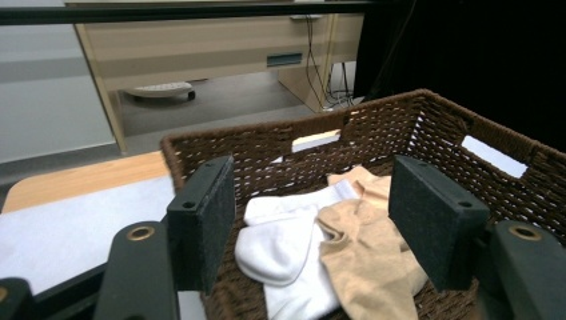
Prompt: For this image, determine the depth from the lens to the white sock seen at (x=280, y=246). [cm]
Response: 31

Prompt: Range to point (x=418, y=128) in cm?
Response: 46

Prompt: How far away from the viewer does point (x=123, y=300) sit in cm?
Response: 5

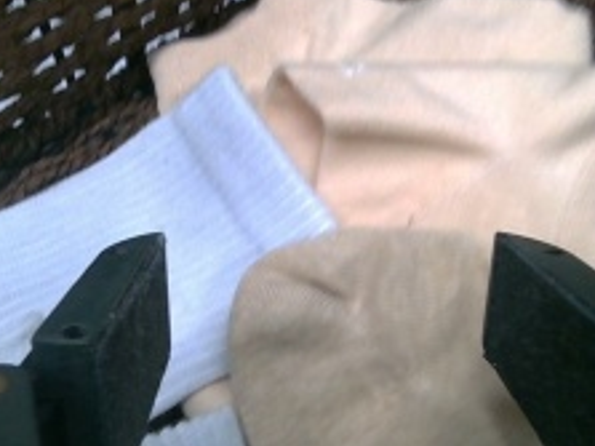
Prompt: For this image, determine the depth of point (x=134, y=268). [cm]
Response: 9

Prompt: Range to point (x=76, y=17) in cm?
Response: 15

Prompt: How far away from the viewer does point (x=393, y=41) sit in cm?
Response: 16

